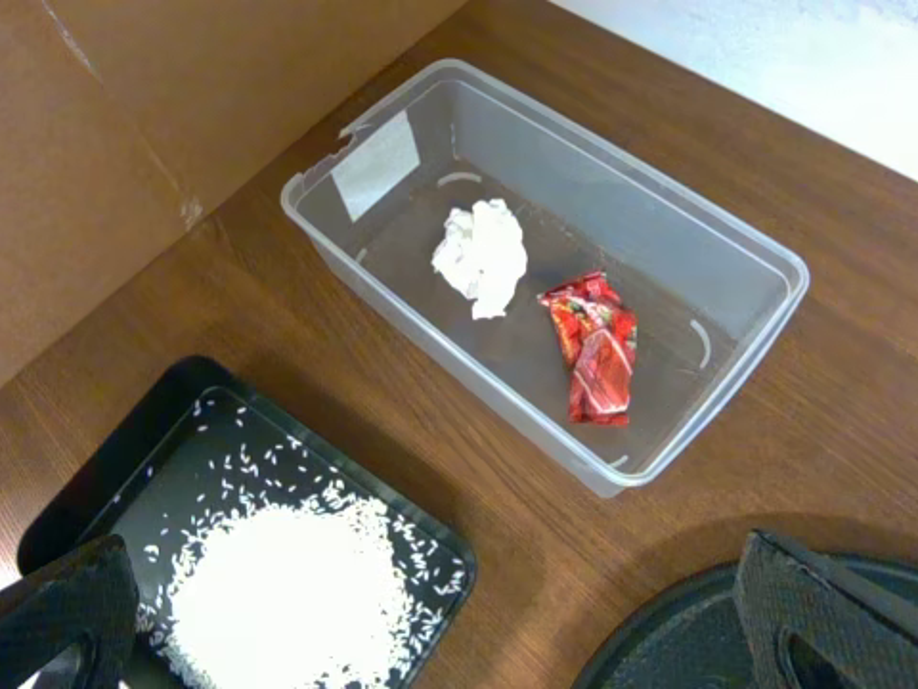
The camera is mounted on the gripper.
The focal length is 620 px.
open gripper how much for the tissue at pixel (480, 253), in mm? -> roughly 72 mm
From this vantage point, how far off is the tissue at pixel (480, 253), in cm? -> About 48 cm.
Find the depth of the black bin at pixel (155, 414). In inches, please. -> 18 in, roughly.
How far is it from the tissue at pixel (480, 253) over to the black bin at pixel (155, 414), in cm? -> My estimate is 27 cm.
